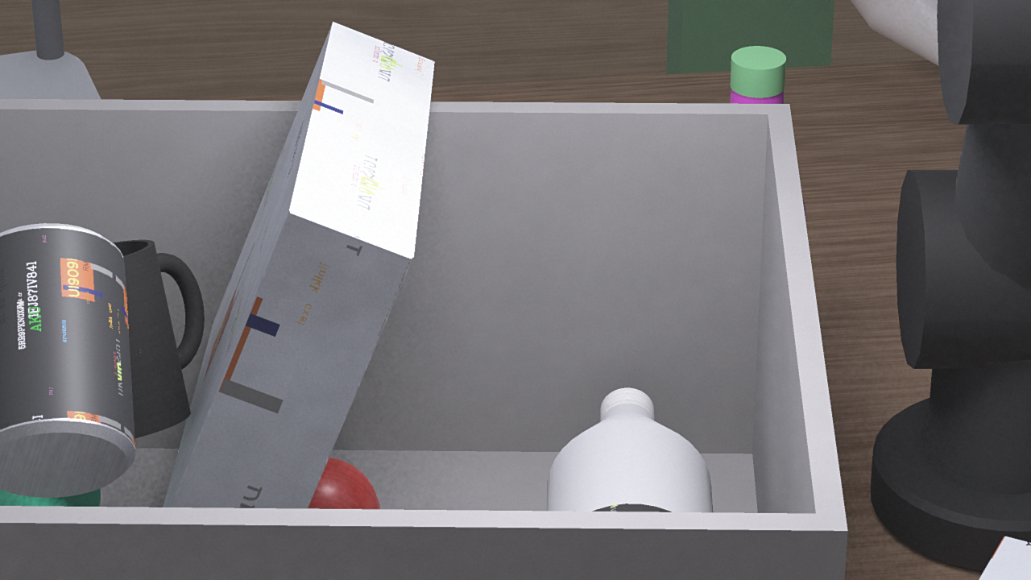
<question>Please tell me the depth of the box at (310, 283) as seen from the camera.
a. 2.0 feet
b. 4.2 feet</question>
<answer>b</answer>
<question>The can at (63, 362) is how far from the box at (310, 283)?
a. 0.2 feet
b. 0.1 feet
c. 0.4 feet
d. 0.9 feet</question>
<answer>c</answer>
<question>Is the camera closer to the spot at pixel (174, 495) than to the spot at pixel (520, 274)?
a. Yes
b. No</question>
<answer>a</answer>
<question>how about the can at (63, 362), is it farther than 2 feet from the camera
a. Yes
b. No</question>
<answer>a</answer>
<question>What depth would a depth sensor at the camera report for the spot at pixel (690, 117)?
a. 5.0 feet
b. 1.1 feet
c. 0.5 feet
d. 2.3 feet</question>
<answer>a</answer>
